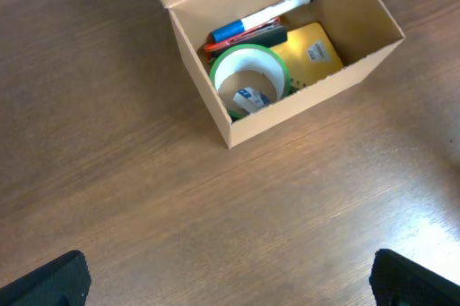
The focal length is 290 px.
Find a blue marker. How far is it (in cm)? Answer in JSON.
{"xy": [247, 22], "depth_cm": 34.8}
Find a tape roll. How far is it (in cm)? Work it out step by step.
Location: (246, 57)
Opposite edges: (215, 64), (288, 75)
Span in the image = sqrt((288 - 215)**2 + (75 - 64)**2) = 74 px
Actual span ~ 8.3 cm
Distance = focal length * actual span / span in the image = 290 * 8.3 / 74 = 32.5 cm
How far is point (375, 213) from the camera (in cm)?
35.1
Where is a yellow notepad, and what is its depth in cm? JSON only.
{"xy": [308, 54], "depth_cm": 36.0}
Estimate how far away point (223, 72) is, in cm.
35.3
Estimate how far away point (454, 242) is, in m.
0.347
